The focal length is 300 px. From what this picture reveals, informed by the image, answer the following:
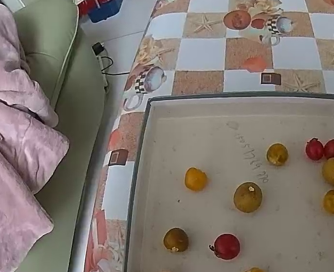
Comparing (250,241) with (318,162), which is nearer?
(250,241)

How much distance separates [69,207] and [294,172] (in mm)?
632

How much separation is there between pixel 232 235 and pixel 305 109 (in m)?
0.161

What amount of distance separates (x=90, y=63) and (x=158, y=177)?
702 millimetres

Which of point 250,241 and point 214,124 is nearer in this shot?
point 250,241

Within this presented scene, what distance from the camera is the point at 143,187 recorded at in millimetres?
300

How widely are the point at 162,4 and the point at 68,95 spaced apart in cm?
42.6

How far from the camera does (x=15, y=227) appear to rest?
0.509 meters

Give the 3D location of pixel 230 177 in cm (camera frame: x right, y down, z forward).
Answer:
(6.4, 4.1, 29.0)

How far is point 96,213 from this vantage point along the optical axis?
317 mm

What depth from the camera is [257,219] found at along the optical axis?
26.1 centimetres

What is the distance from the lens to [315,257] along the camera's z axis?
0.744 feet

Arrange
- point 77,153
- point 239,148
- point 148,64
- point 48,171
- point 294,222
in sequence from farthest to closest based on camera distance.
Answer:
point 77,153 → point 48,171 → point 148,64 → point 239,148 → point 294,222

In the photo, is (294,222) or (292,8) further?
(292,8)

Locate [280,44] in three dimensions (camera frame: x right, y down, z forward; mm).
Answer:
(149, -132, 378)

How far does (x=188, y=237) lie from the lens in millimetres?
270

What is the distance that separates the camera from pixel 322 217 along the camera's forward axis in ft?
0.800

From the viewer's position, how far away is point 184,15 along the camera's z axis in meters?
0.455

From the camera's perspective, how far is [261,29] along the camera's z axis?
1.324 feet

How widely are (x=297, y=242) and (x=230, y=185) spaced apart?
86mm

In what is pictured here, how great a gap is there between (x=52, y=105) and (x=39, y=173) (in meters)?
0.236

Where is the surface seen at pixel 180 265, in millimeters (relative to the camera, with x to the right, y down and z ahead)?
(10, 120, 259)

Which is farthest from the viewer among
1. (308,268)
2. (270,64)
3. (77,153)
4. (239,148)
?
(77,153)
